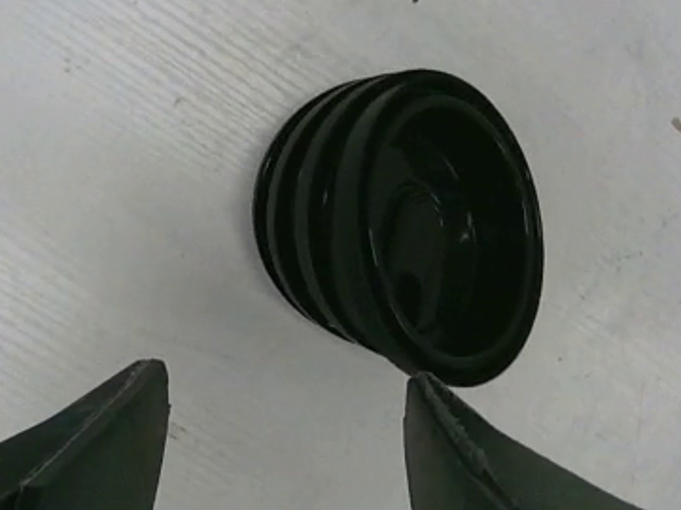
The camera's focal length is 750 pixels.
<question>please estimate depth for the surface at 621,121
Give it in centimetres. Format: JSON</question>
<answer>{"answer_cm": 30.0}</answer>
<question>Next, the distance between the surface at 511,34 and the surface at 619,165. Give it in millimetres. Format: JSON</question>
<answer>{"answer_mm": 68}</answer>
